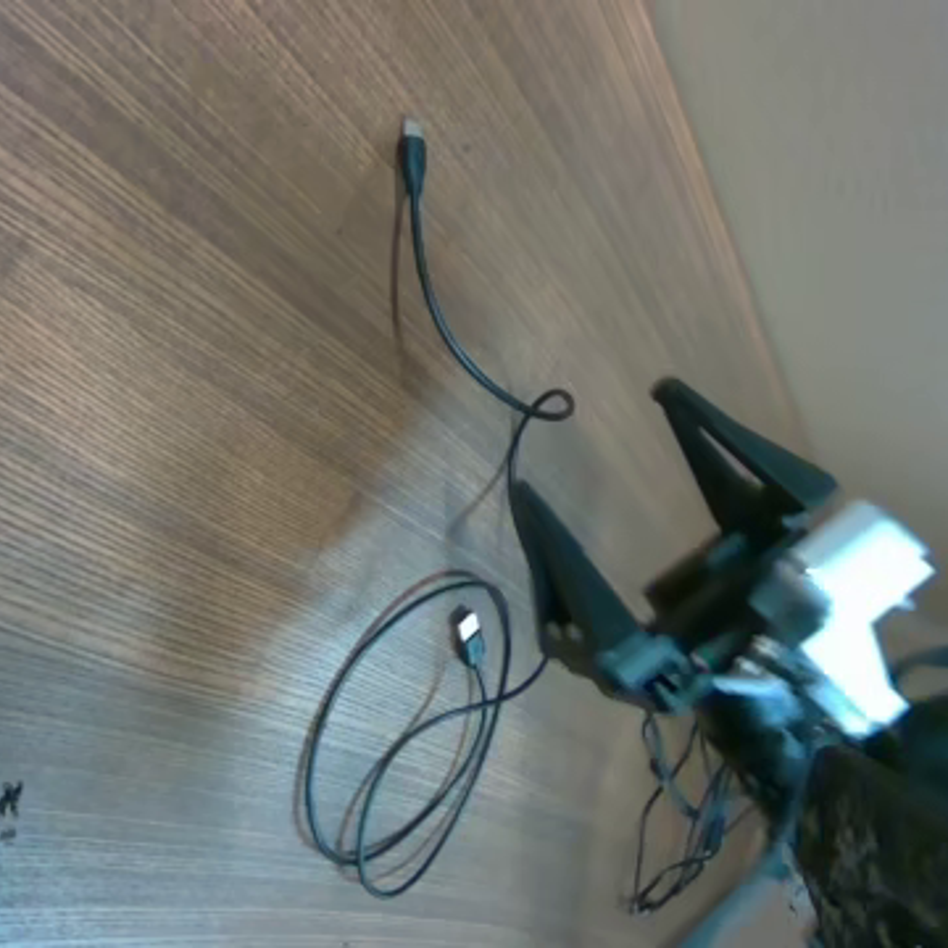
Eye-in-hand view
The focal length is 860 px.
The plug at pixel (464, 620): nearer than 170 mm to the end effector's fingertips?
nope

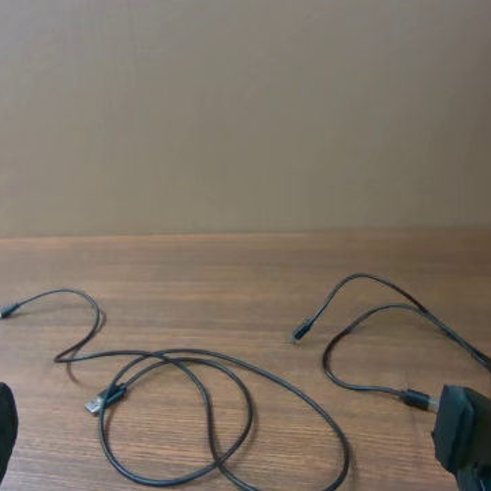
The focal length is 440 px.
The plug at pixel (117, 393): nearer than 560 mm to the end effector's fingertips?
yep

